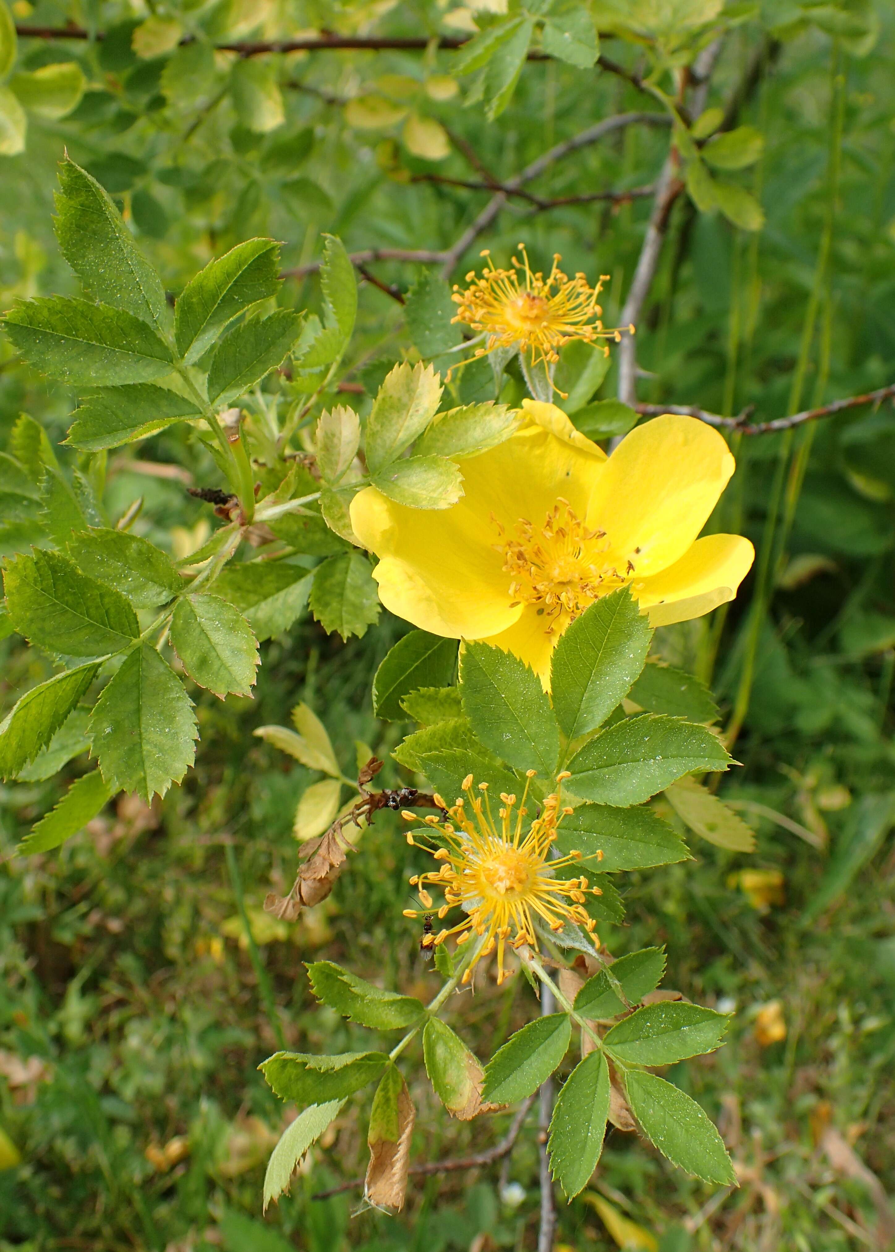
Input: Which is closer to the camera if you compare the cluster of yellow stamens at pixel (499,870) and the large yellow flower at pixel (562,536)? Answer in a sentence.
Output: Comparing the cluster of yellow stamens at pixel (499,870) with the large yellow flower at pixel (562,536), the nearer to the camera is the cluster of yellow stamens.
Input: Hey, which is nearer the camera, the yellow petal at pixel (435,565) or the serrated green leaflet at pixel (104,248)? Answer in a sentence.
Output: Between the yellow petal at pixel (435,565) and the serrated green leaflet at pixel (104,248), the one more in the foreground is the serrated green leaflet.
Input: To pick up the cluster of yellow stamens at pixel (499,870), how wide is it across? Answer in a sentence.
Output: For the cluster of yellow stamens at pixel (499,870), the width is 0.024 metres.
